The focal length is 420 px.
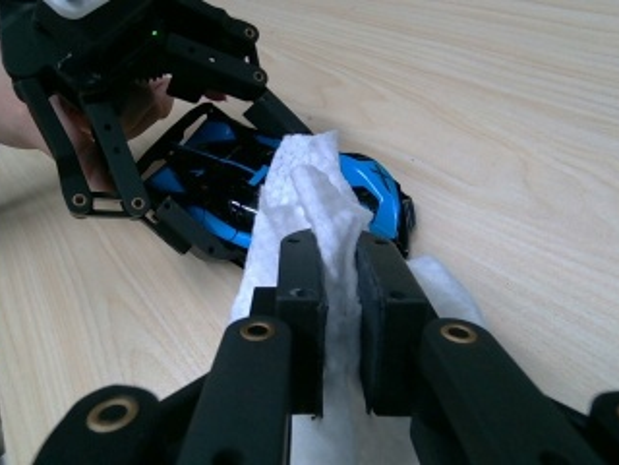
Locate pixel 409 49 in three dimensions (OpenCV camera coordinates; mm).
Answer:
(63, -117, 270)

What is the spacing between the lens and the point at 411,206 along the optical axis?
18.1cm

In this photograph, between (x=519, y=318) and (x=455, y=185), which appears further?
(x=455, y=185)

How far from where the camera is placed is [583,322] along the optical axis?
14.1 cm

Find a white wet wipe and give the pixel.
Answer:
(308,194)

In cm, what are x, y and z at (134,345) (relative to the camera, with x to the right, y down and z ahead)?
(-8.2, 5.3, 19.2)

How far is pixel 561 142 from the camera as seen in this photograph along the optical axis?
0.188 metres

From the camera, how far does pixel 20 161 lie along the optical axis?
1.172 ft

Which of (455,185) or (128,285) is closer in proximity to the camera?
(455,185)

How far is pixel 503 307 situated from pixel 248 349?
11.8 centimetres

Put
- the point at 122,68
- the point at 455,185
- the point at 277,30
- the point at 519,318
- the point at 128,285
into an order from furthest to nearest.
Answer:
1. the point at 277,30
2. the point at 128,285
3. the point at 455,185
4. the point at 122,68
5. the point at 519,318

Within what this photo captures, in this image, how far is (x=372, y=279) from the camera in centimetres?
8.3

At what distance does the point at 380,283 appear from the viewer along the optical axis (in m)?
0.080

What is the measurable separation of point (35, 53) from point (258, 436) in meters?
0.182

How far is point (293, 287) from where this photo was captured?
78 millimetres

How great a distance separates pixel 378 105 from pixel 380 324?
0.635ft

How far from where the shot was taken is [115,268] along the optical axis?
0.755 ft

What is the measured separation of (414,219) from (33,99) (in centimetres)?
16.5
